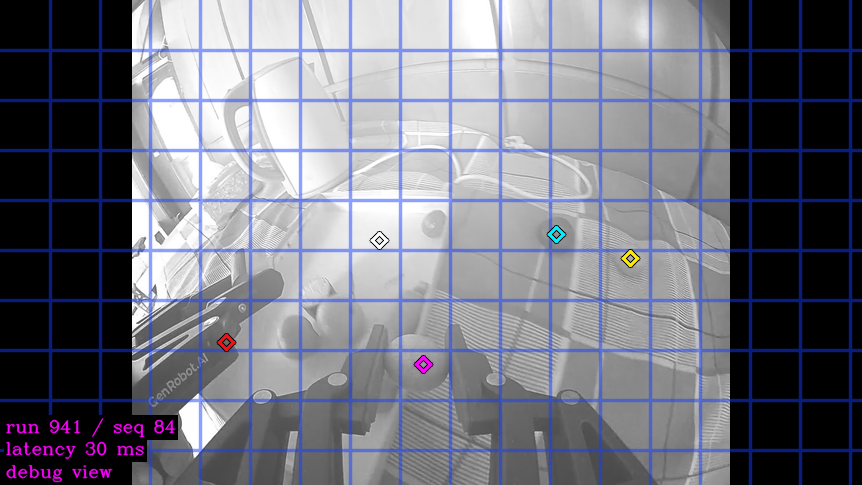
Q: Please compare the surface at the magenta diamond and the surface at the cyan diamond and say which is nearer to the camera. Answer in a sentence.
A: Between the surface at the cyan diamond and the surface at the magenta diamond, the nearer to the camera turns out to be the surface at the magenta diamond.
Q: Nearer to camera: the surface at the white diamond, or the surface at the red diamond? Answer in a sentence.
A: Between the surface at the red diamond and the surface at the white diamond, the nearer to the camera turns out to be the surface at the red diamond.
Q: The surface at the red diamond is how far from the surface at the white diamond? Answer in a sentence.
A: The Euclidean distance from the surface at the white diamond to the surface at the red diamond measures 0.213 metres.
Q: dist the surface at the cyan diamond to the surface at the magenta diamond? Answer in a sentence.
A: As the crow flies, the surface at the cyan diamond to the surface at the magenta diamond is 0.199 metres.
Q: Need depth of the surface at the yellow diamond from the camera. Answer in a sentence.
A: The distance from the camera to the surface at the yellow diamond is 0.195 metres.
